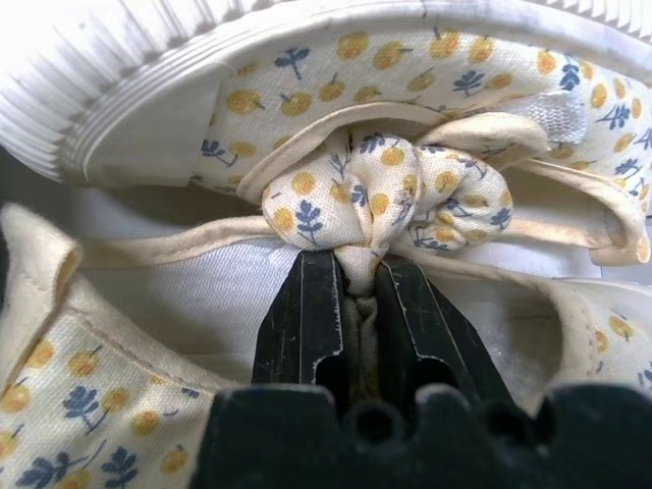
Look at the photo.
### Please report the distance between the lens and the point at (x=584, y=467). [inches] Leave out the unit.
1.9

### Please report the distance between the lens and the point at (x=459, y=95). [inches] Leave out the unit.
3.0

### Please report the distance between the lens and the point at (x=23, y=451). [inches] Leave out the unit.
2.5

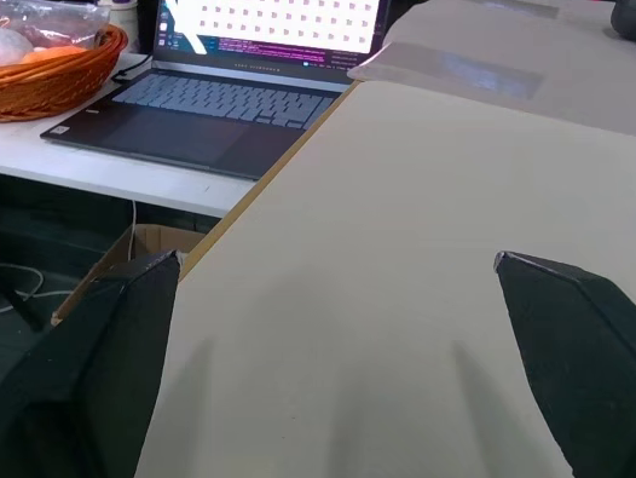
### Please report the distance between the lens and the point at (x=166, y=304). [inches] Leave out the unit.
3.7

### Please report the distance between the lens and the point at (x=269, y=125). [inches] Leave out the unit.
20.0

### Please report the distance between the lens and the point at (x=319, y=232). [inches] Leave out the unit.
7.4

